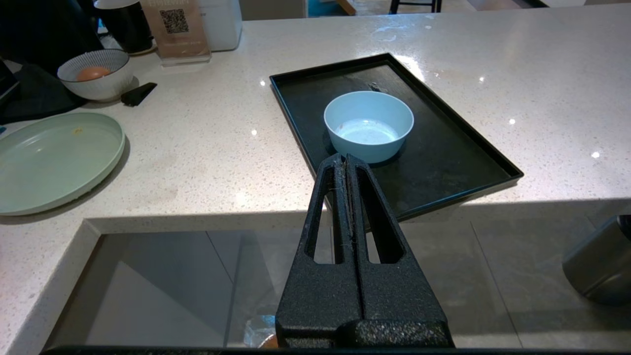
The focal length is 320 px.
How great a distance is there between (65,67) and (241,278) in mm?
887

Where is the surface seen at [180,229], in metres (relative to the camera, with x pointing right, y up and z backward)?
(-0.181, -0.062, -0.428)

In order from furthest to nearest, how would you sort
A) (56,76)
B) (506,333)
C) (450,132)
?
(506,333), (56,76), (450,132)

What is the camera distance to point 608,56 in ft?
2.112

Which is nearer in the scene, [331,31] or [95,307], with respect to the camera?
[95,307]

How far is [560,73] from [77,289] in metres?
0.878

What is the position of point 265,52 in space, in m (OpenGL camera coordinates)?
(-0.106, 0.283, -0.687)

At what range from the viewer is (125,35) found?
66.4 centimetres

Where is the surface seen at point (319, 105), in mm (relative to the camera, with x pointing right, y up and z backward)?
(8, 132, -541)

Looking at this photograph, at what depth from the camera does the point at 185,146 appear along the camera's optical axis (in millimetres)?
492

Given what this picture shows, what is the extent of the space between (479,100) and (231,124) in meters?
0.431

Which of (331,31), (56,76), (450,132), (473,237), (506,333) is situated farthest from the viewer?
(473,237)

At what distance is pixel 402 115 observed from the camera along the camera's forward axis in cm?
45.5

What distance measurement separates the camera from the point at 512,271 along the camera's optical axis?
3.963ft

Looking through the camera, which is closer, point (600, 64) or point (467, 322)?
point (600, 64)

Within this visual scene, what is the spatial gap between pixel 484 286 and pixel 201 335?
98.7 centimetres

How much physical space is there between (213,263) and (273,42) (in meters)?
0.615

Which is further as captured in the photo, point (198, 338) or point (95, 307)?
point (198, 338)

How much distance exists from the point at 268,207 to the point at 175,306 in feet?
1.390

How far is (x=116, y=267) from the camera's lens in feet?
1.599

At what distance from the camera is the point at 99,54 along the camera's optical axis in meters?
0.585

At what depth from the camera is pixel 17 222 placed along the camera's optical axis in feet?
1.310

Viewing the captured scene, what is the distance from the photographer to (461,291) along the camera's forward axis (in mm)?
1167
